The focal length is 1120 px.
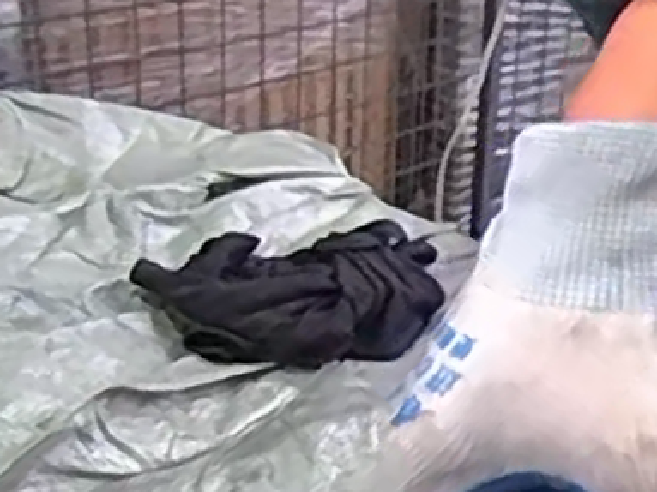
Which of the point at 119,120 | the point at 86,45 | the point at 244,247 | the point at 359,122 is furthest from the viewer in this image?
the point at 359,122

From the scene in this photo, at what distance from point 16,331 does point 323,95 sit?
106.5cm

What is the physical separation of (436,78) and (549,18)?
0.711 ft

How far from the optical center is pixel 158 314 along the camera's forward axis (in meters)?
0.713

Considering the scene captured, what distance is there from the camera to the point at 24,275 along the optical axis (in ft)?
2.378

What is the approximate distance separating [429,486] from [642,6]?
14.4cm

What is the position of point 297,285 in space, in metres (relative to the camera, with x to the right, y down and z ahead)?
(-0.020, 0.025, 0.703)

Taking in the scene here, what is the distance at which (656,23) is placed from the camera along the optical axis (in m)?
0.315

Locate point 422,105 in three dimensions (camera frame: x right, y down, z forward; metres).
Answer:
(0.151, -0.226, 1.819)

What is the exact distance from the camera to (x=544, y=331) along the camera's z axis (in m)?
0.286

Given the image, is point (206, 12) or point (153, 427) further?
point (206, 12)

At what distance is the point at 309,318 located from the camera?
0.692 meters

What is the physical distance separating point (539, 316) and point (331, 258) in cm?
46.4

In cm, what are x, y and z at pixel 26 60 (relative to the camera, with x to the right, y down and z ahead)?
(-36.9, -22.7, 135.0)

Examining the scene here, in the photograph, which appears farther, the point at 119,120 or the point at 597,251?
the point at 119,120

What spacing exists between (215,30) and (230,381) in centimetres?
91.6

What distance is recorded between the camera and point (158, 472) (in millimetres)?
585

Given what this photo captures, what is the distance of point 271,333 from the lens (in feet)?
2.239

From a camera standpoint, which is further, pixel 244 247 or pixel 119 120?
pixel 119 120

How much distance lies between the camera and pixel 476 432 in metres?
0.288

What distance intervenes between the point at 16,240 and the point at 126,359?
15.3cm

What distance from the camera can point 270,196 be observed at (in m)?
0.914

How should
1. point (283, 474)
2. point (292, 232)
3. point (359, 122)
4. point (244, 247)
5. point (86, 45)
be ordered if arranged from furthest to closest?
point (359, 122)
point (86, 45)
point (292, 232)
point (244, 247)
point (283, 474)
